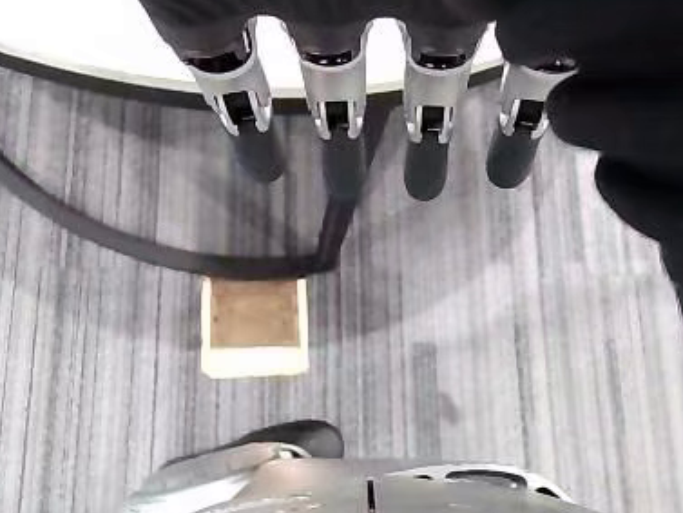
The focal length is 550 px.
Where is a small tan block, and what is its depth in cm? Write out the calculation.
Location: (252, 327)
Endpoints: (200, 329), (307, 329)
Size in the image = 307 - 200 = 107 px
True size ~ 11.1 cm
Distance from the camera = focal length * true size / size in the image = 550 * 11.1 / 107 = 57.1 cm
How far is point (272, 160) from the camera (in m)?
0.175
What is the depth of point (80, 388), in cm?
55.1
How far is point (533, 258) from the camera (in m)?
0.652
